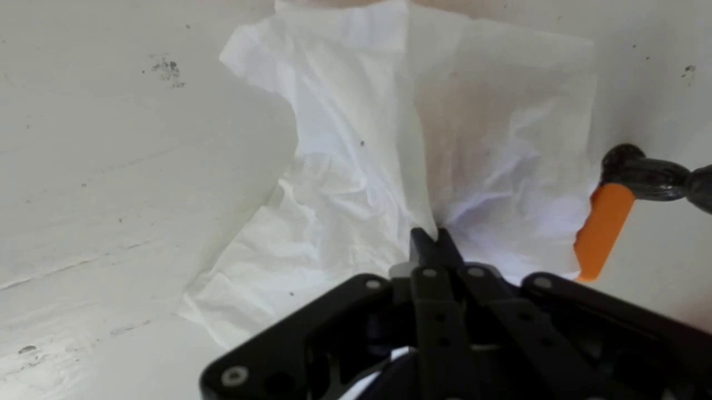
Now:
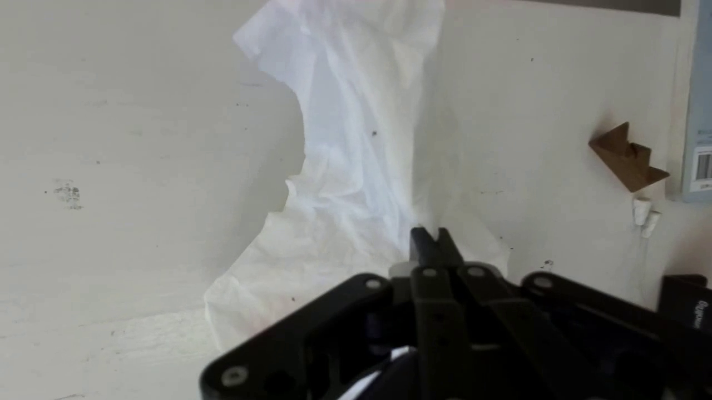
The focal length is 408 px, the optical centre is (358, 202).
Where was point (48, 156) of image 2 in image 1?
[135, 27]
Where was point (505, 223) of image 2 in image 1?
[637, 27]
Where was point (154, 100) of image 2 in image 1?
out of view
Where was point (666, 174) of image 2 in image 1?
out of view
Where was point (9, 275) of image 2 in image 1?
[133, 174]
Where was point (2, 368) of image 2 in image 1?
[153, 275]
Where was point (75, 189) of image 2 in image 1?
[173, 63]
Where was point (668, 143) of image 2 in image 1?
out of view
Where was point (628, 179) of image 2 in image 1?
out of view
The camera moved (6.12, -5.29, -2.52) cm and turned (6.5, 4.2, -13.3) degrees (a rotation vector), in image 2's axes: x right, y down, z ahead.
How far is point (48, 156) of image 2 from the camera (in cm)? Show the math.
Same point in image 1: (135, 27)
Lens distortion: small
Corrected for the turn = (135, 27) rotated by (-6.5, -4.2, 13.3) degrees = (148, 25)
Shift in y = 25 − 156 = -131 px
Pixels from centre = 25 − 202 = -177 px
Depth = (focal length × move down − pixels from centre × move ahead) / shift = (408 × (-5.29) − (-177) × (-2.52)) / (-131) = (-2158.32 − 446.04) / (-131) = -2604.36 / (-131) = 19.9 cm
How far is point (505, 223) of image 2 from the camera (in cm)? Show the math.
Same point in image 1: (637, 27)
Lens distortion: small
Corrected for the turn = (637, 27) rotated by (-6.5, -4.2, 13.3) degrees = (612, 145)
Shift in x = 612 − 505 = 107 px
Pixels from centre = 612 − 358 = 254 px
Depth = (focal length × move right − pixels from centre × move ahead) / shift = (408 × 6.12 − 254 × (-2.52)) / 107 = (2496.96 − (-640.08)) / 107 = 3137.04 / 107 = 29.3 cm
